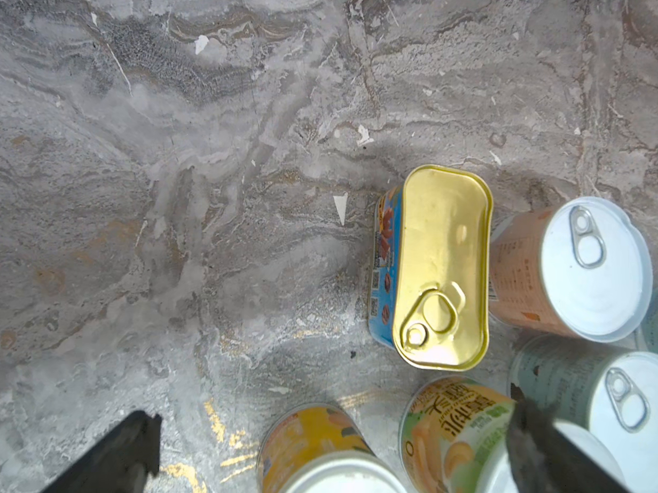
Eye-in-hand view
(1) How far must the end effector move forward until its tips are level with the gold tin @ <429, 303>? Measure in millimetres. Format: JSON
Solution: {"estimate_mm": 89}
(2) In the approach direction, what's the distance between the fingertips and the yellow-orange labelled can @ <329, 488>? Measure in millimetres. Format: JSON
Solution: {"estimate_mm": 23}
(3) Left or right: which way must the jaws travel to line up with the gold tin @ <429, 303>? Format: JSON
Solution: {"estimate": "right"}
